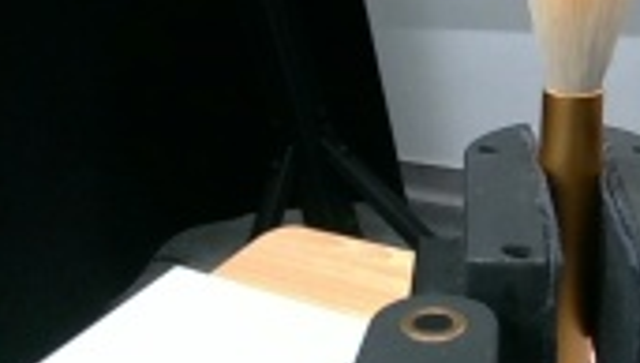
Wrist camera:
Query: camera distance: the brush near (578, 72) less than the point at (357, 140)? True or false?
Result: True.
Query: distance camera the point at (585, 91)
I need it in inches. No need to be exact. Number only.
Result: 4
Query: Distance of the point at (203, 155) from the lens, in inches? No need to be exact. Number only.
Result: 66
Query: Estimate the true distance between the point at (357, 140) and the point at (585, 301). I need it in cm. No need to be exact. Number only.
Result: 163
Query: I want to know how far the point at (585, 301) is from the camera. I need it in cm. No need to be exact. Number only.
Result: 10
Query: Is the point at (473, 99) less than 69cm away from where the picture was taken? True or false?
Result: False.
